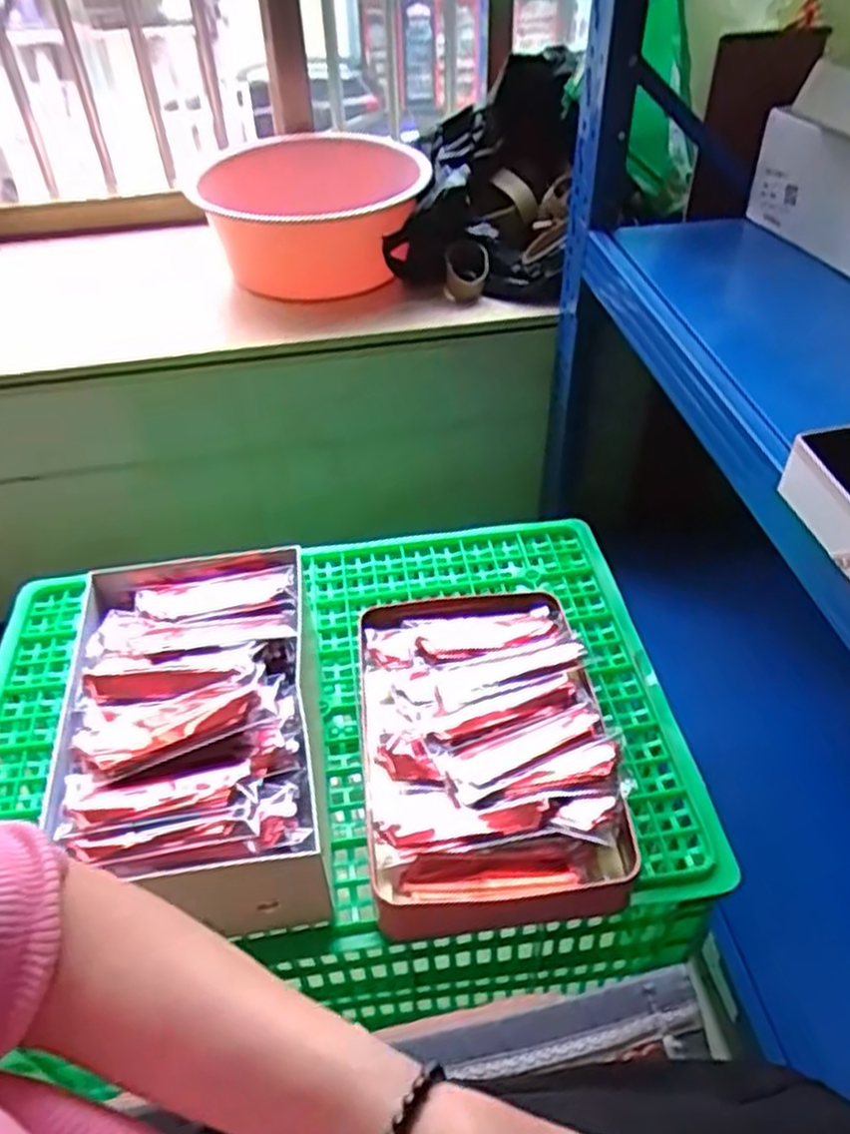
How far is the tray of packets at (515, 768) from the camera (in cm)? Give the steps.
Edges: (502, 593), (502, 928)
True size ≈ 29.2 cm
Size in the image = 928 - 593 = 335 px
Focal length ≈ 790 px
Distance from the camera = focal length × true size / size in the image = 790 × 29.2 / 335 = 68.9 cm
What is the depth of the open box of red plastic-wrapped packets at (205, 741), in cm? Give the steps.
Edges: (229, 553), (229, 937)
True size ≈ 33.2 cm
Size in the image = 937 - 553 = 384 px
Distance from the camera = focal length × true size / size in the image = 790 × 33.2 / 384 = 68.3 cm
